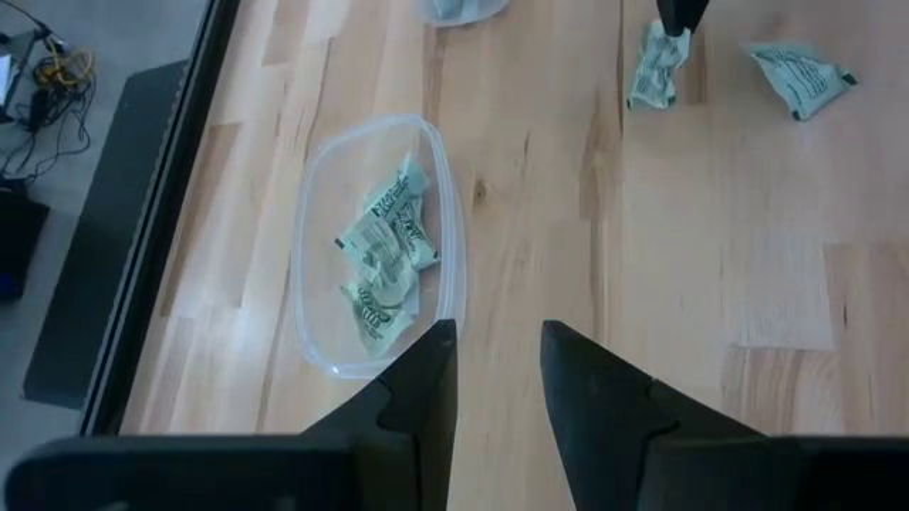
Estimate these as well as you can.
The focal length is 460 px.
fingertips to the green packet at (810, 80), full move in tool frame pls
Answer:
That's 0.157m to the right, 0.062m up and 0.138m forward.
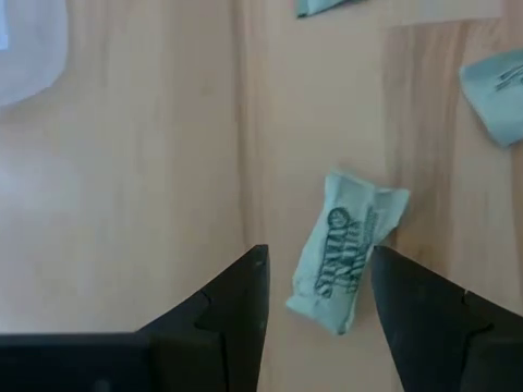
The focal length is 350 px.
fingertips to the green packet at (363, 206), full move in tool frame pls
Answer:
That's 0.017m to the right, 0.008m up and 0.026m forward.
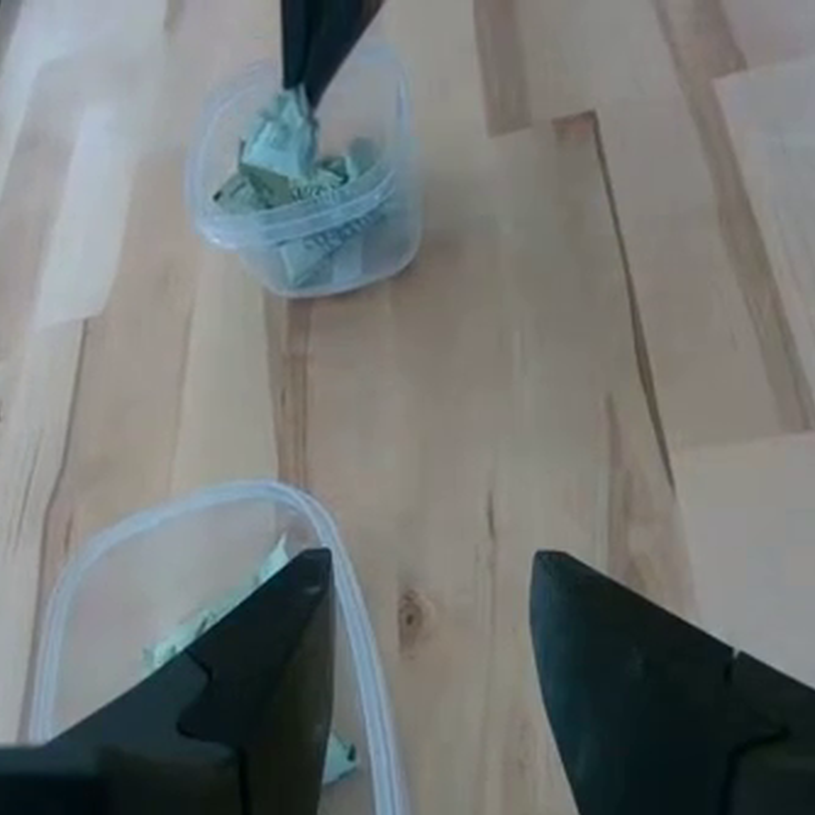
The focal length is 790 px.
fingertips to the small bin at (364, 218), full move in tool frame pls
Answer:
That's 0.010m to the left, 0.036m up and 0.196m forward.
